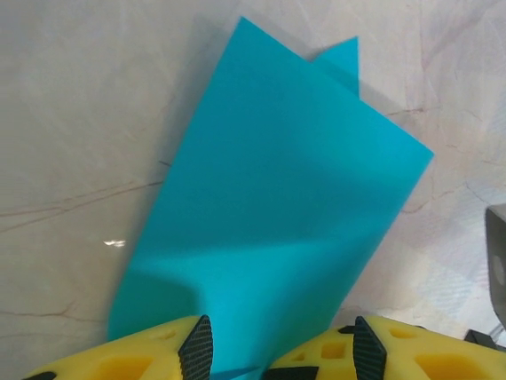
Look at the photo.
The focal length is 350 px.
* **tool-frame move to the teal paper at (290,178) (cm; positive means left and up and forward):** (-0.2, +3.6, +2.1)
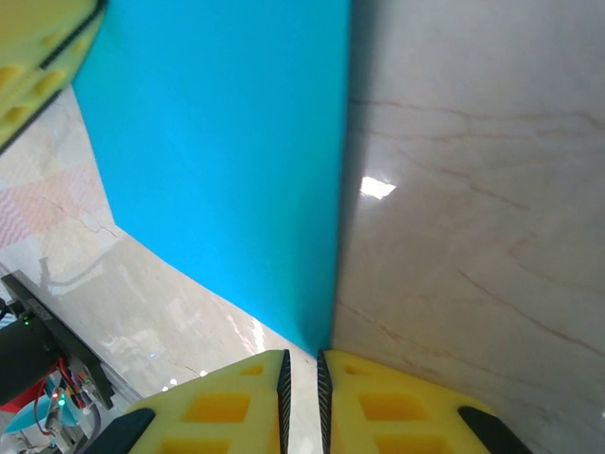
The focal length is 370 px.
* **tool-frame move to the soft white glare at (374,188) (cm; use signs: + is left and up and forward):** (-1.1, +5.1, -1.0)
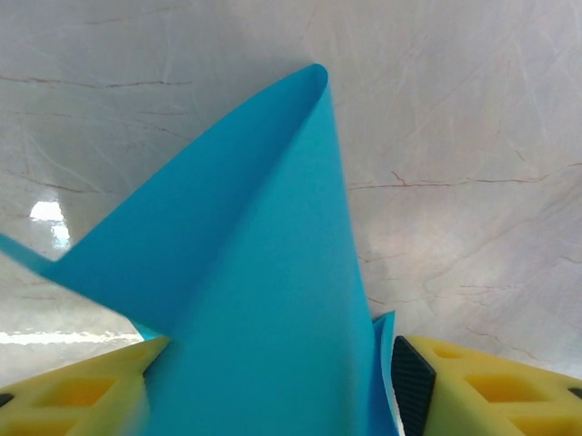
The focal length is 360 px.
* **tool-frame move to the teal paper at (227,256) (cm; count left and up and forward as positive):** (+1.6, +2.1, +1.4)
